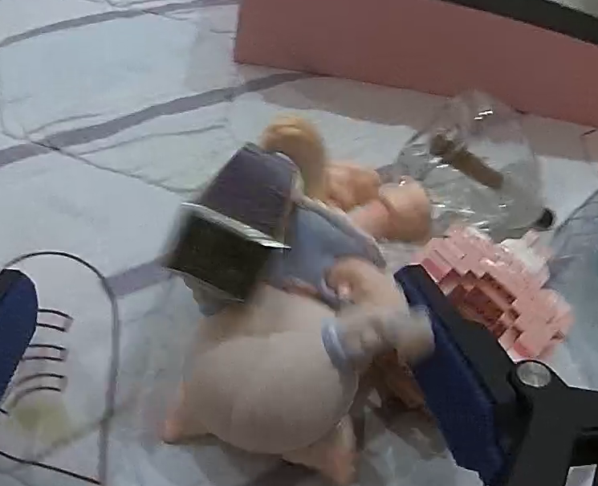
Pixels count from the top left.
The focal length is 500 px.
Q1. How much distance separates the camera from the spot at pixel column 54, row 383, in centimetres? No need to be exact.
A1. In this image, the depth of the spot at pixel column 54, row 383 is roughly 11 cm.

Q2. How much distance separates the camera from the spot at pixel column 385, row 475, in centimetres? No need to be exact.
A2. In this image, the depth of the spot at pixel column 385, row 475 is roughly 11 cm.

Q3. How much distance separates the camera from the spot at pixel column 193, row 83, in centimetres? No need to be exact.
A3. In this image, the depth of the spot at pixel column 193, row 83 is roughly 18 cm.

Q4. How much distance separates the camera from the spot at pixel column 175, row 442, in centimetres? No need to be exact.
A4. In this image, the depth of the spot at pixel column 175, row 442 is roughly 11 cm.

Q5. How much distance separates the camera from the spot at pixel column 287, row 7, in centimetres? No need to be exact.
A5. In this image, the depth of the spot at pixel column 287, row 7 is roughly 17 cm.

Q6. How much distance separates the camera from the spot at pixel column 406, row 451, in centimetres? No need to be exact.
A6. In this image, the depth of the spot at pixel column 406, row 451 is roughly 12 cm.

